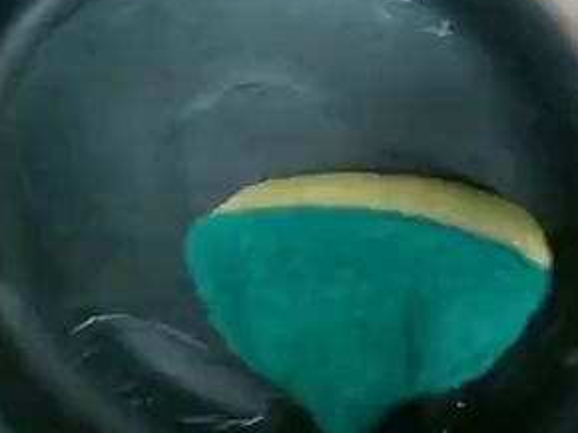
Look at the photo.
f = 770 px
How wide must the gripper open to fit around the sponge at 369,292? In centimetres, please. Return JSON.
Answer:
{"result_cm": 5.9}
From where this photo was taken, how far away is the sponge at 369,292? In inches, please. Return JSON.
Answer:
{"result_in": 5.4}
